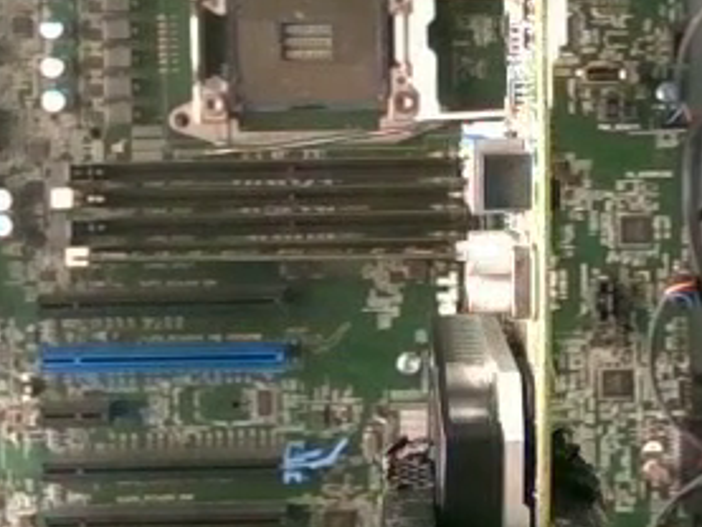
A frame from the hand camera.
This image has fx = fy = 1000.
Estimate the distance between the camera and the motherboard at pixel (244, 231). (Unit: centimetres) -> 37.4
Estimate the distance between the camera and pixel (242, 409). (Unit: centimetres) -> 38.4
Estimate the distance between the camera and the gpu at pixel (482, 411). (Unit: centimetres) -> 13.4
